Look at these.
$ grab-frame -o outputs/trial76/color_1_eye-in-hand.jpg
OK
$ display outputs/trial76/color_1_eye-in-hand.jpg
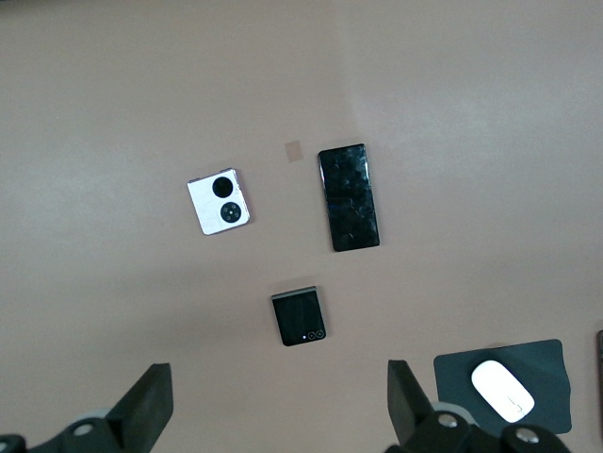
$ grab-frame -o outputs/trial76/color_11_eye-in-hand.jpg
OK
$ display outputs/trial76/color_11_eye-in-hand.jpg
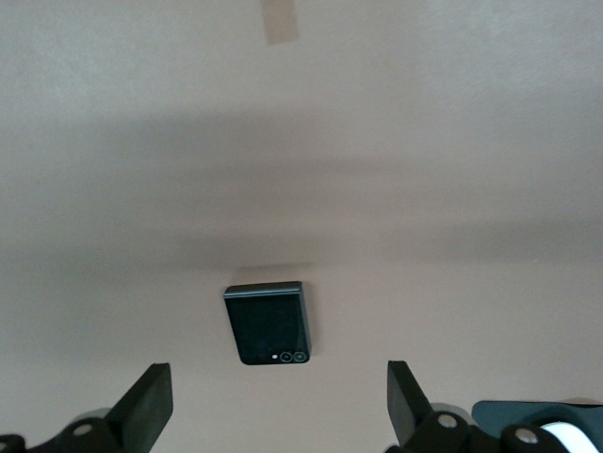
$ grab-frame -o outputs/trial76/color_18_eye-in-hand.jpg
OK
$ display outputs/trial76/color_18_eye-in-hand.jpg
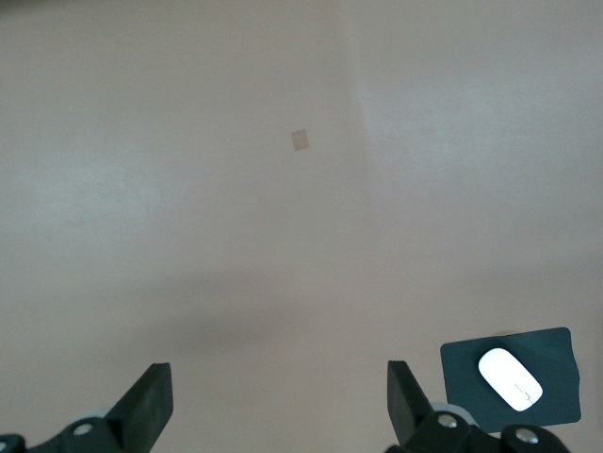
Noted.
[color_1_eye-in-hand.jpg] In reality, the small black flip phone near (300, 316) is 3 inches wide.
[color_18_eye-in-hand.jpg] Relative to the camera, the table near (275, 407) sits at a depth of 24 inches.
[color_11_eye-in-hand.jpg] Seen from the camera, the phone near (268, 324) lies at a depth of 13 inches.
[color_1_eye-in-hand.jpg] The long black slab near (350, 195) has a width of 3 inches.
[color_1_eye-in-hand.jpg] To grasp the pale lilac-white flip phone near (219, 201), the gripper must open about 3 inches.
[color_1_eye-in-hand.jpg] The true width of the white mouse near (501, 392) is 2 inches.
